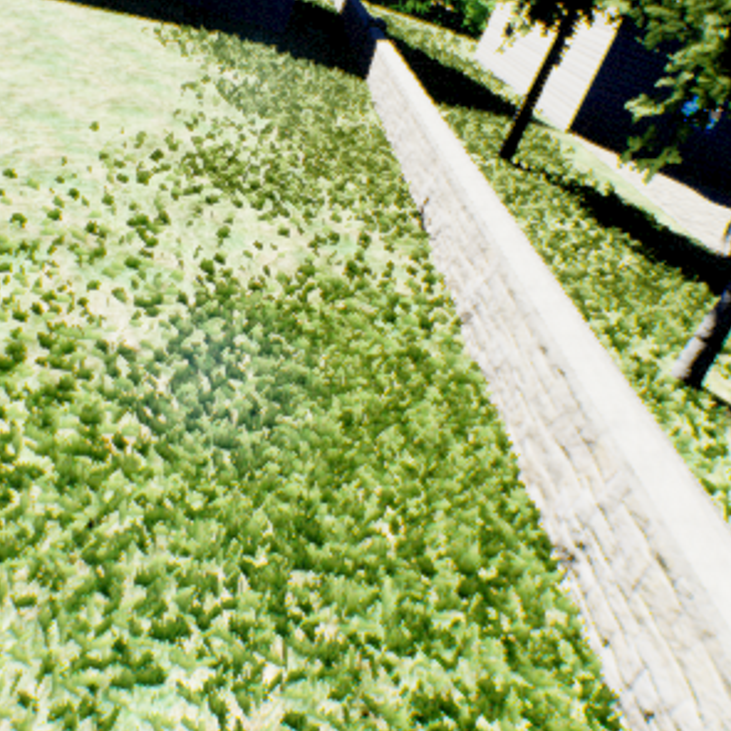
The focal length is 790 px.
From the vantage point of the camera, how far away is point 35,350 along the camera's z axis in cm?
414

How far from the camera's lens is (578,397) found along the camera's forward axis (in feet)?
15.2

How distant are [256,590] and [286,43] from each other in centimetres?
1458

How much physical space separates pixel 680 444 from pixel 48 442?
4609 mm

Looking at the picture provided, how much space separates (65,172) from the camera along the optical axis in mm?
6184

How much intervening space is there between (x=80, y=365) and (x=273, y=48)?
11.6m

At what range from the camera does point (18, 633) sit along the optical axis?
2.83 m

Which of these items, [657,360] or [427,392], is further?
[657,360]

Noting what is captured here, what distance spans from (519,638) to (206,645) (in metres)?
1.47

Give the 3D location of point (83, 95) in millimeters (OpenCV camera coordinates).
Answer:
(-3125, -2973, 8037)

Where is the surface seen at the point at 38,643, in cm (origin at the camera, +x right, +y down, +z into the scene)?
(-116, 95, 288)

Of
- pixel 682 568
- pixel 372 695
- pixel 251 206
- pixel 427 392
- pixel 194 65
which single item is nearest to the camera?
pixel 372 695

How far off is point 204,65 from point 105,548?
9.53 m

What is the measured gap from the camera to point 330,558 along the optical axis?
150 inches

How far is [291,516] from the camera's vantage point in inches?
151

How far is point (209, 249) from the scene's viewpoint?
6.04 meters

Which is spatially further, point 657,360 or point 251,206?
point 657,360

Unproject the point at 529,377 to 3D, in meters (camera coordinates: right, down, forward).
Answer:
(0.97, 0.02, 5.28)

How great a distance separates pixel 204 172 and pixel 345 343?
2816mm

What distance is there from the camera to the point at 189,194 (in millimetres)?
6760

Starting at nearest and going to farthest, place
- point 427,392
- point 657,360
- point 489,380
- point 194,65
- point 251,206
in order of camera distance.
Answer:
point 427,392 → point 489,380 → point 251,206 → point 657,360 → point 194,65

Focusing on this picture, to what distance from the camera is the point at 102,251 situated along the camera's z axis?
5248 mm

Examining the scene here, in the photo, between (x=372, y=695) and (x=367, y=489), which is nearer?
(x=372, y=695)
